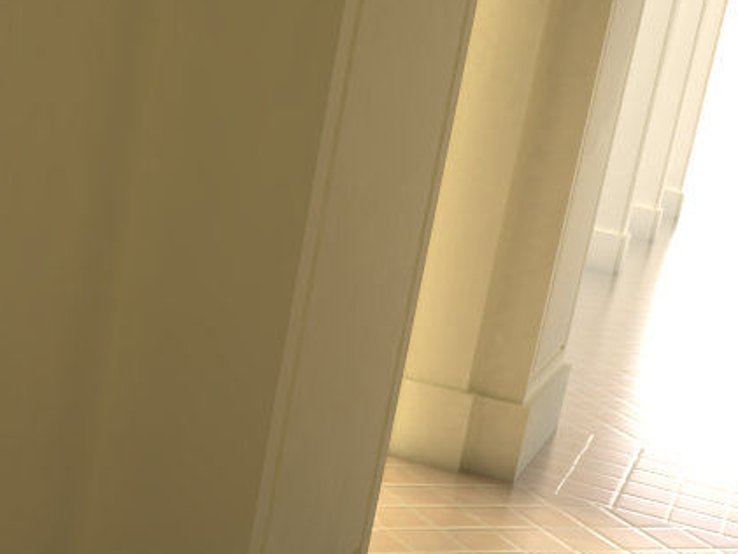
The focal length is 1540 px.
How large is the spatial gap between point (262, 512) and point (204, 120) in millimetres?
1001

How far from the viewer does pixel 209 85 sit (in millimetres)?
3777

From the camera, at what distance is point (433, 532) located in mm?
7209

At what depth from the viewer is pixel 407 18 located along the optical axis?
4.22m

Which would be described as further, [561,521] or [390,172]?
[561,521]

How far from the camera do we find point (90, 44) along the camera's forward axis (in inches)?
136

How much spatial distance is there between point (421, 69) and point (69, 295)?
138 centimetres

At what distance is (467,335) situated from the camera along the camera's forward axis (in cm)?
821

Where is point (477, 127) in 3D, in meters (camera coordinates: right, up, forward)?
(0.56, 0.76, 8.08)

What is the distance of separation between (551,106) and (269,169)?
14.8 ft

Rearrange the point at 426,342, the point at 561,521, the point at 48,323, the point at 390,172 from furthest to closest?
the point at 426,342 > the point at 561,521 > the point at 390,172 > the point at 48,323

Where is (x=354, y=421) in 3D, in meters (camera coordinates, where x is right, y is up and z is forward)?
(-0.04, -0.44, 4.68)

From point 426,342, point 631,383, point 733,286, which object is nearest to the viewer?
point 426,342

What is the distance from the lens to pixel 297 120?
3.73 meters

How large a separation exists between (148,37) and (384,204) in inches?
37.9

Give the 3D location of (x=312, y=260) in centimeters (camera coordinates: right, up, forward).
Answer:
(-14, 4, 392)

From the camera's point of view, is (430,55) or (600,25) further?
(600,25)

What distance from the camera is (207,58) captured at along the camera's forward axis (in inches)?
148

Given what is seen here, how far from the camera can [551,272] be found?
815 cm

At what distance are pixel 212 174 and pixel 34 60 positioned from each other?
67 cm

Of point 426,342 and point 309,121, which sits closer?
point 309,121

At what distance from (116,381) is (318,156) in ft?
2.60

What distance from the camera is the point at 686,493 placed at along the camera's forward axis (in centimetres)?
872
